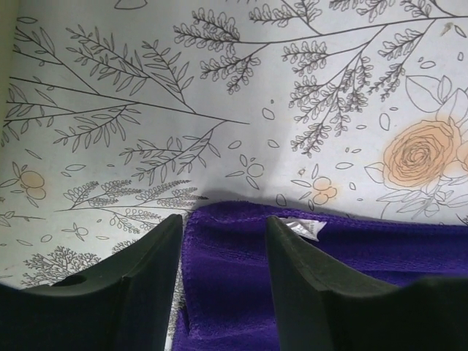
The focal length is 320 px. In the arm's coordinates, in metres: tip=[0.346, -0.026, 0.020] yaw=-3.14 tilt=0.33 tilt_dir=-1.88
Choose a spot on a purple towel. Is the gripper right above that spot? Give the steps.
Purple towel: pixel (396, 251)
Where the gripper would land: (220, 200)
Offset right in the image ≈ 0.104 m
Offset up in the image ≈ -0.040 m
Image right, in the arm's axes = (cos(yaw), sin(yaw)) = (cos(-3.14), sin(-3.14)) = (-1.000, -0.002)
Image up, in the arm's axes = (-sin(yaw), cos(yaw)) = (0.002, -1.000)
Move = offset right * image right + offset up * image up = 0.104 * (-1.000, -0.002) + (-0.040) * (0.002, -1.000) = (-0.104, 0.040) m
Goal = tip + move = (0.346, -0.026) + (-0.104, 0.040) = (0.242, 0.014) m
Length of the move = sqrt((-0.104)^2 + 0.040^2) = 0.111 m
Lined up (within 0.02 m)? 0.111 >= 0.02, so no
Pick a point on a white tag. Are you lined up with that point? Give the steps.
White tag: pixel (306, 227)
Where the gripper would land: (220, 200)
Offset right in the image ≈ 0.047 m
Offset up in the image ≈ -0.021 m
Image right, in the arm's axes = (cos(yaw), sin(yaw)) = (cos(-3.14), sin(-3.14)) = (-1.000, -0.002)
Image up, in the arm's axes = (-sin(yaw), cos(yaw)) = (0.002, -1.000)
Move = offset right * image right + offset up * image up = 0.047 * (-1.000, -0.002) + (-0.021) * (0.002, -1.000) = (-0.047, 0.021) m
Goal = tip + move = (0.346, -0.026) + (-0.047, 0.021) = (0.299, -0.005) m
Length of the move = sqrt((-0.047)^2 + 0.021^2) = 0.051 m
Lined up (within 0.02 m)? 0.051 >= 0.02, so no
